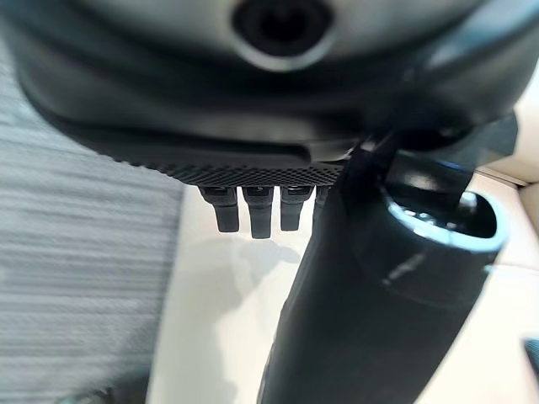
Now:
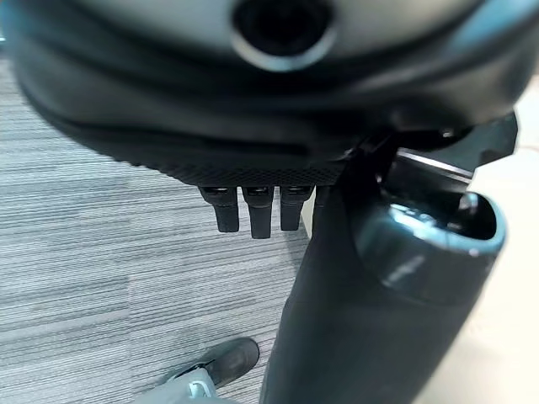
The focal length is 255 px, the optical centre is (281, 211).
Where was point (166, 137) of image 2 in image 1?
on the gripper
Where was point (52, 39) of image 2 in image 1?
on the gripper
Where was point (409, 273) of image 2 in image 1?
moved
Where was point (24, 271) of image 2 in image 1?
out of view
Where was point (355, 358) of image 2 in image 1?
on the gripper
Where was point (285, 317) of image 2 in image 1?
on the gripper
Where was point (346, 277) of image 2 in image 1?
on the gripper
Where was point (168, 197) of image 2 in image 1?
[27, 196]
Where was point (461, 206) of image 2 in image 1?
on the gripper
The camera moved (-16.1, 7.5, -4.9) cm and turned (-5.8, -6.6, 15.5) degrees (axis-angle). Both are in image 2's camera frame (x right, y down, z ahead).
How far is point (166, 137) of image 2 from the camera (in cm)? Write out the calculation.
Same point in image 1: it moves with the camera, so can't triangulate
Depth by eye: about 6.5 cm
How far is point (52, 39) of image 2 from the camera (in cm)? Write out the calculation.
Same point in image 1: it moves with the camera, so can't triangulate
Depth by eye: about 4.2 cm
